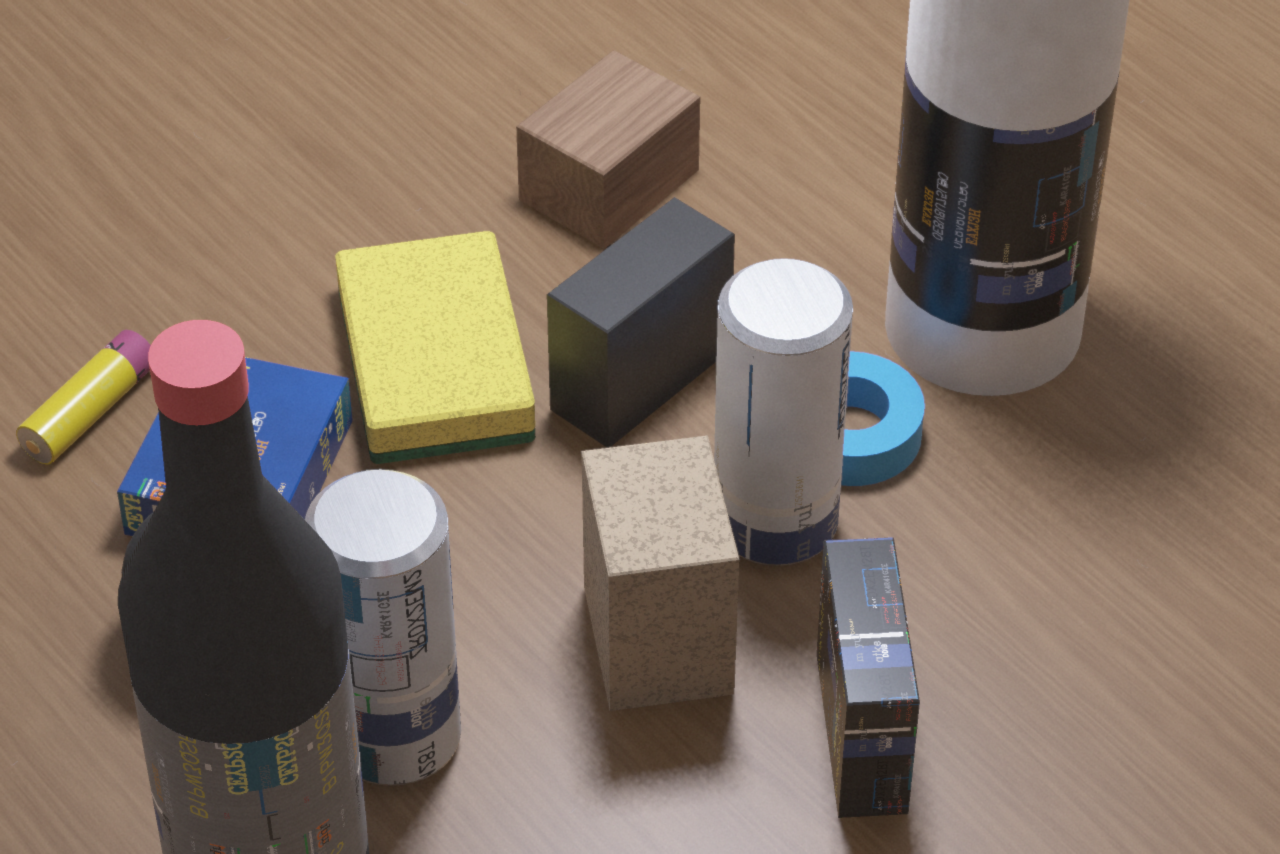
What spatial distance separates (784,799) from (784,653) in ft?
0.242

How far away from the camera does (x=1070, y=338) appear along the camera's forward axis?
142.1cm

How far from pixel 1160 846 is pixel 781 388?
0.231 meters

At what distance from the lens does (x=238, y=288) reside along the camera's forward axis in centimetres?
146.7

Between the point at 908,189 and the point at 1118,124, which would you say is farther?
the point at 1118,124

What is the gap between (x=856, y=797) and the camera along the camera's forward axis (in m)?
1.256

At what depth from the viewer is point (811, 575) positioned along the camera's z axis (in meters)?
1.351

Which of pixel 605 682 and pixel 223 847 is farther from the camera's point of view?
pixel 605 682

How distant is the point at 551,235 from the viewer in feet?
4.893

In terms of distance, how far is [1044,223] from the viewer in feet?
4.428

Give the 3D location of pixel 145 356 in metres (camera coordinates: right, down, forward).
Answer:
(-0.216, -0.031, 1.416)

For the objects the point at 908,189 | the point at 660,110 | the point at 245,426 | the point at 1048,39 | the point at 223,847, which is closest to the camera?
the point at 245,426

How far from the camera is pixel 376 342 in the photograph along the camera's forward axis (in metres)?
1.409

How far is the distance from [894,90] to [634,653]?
39.9 centimetres

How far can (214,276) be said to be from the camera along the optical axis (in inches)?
57.98

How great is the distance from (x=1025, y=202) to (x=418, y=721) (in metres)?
0.333

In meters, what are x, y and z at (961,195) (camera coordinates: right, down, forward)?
(0.133, -0.096, 1.342)
